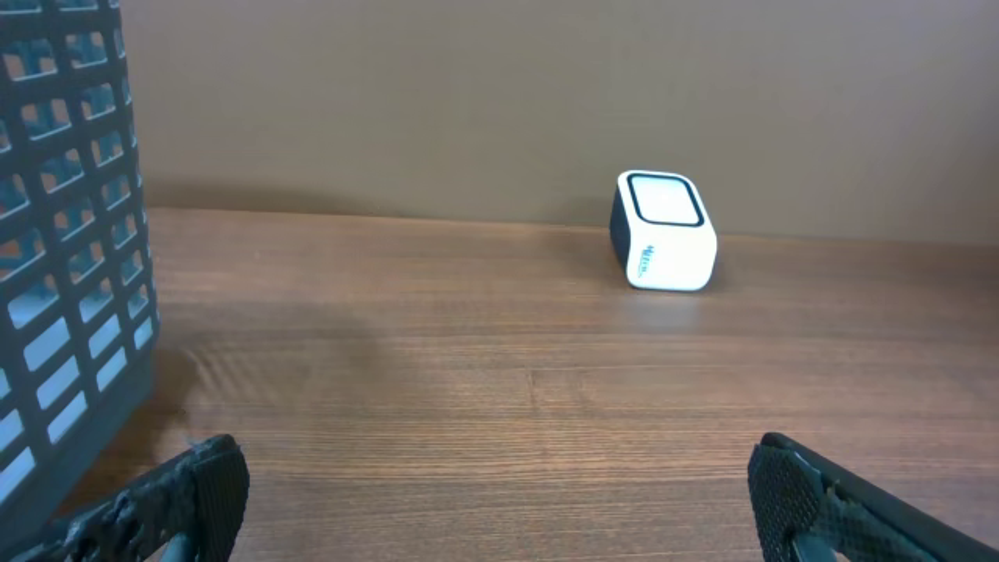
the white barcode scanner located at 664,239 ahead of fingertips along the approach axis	39.2 cm
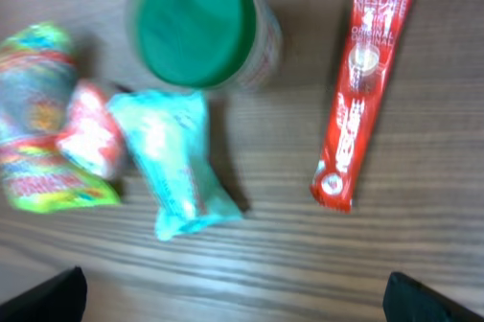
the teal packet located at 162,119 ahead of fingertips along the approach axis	15.0 cm
